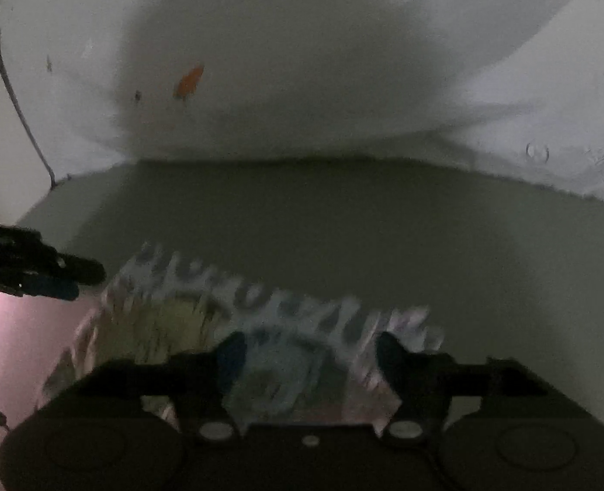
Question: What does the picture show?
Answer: A dim view past a dark gripper shows a colorful patterned item with a pale scalloped-looking edge on a grayish surface, with a pale backdrop bearing a small orange mark behind it.

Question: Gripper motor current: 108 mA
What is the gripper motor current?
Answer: The gripper motor current is 108 mA.

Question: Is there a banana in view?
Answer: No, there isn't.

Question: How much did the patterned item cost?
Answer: Can't tell from the photo.

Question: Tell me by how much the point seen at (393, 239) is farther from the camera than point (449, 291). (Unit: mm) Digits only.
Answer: 50

